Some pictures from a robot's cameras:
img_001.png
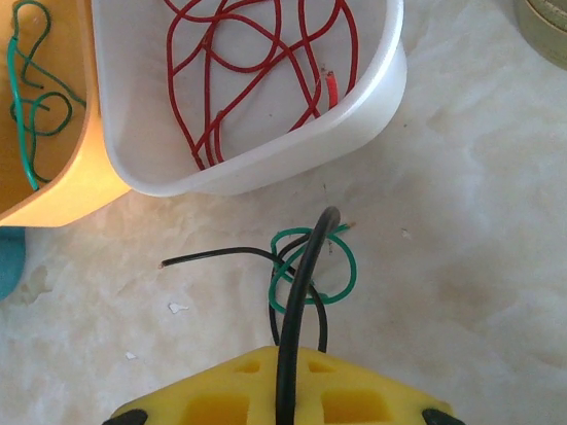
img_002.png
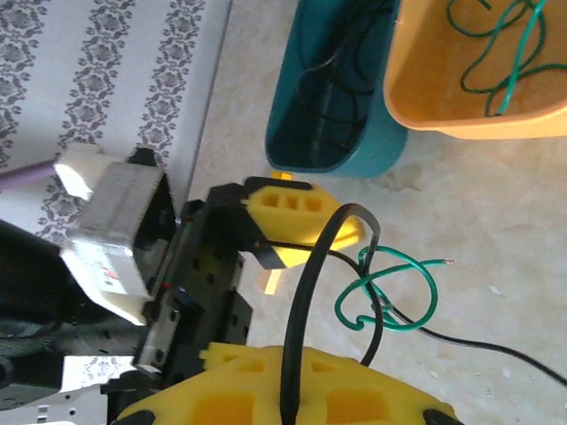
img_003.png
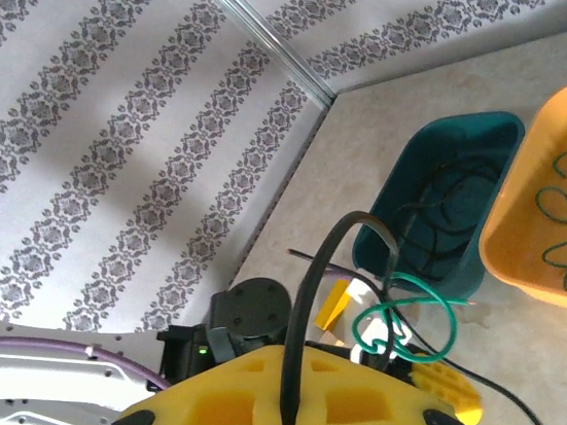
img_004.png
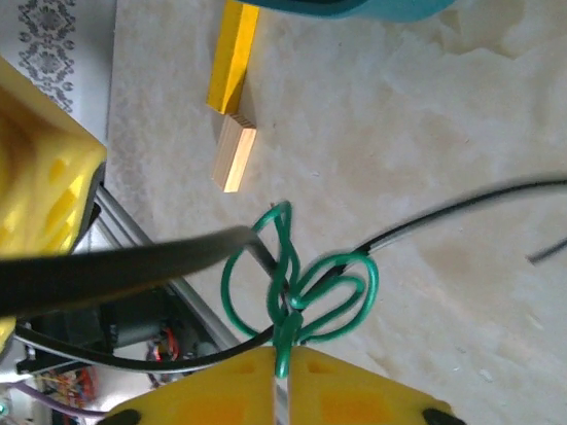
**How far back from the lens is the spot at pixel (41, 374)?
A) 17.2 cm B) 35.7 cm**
B

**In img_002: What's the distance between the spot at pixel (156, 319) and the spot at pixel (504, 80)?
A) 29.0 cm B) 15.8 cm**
A

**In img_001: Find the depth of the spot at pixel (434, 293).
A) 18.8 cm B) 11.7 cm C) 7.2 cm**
A

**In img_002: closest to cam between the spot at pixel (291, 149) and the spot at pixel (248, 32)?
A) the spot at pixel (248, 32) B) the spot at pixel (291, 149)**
B

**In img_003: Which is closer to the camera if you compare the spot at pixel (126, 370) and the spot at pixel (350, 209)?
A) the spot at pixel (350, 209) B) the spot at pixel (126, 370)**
B

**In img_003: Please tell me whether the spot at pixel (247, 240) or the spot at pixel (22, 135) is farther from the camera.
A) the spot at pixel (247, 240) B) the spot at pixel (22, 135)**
A

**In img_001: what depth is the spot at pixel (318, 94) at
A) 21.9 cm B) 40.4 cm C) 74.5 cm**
A

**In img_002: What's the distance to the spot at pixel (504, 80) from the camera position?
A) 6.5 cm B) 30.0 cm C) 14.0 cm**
B

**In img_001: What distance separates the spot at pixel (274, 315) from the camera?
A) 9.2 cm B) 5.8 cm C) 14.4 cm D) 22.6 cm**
D

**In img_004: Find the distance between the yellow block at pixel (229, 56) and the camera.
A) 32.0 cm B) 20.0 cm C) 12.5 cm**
A

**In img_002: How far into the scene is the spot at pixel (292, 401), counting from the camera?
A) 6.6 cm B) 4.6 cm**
A

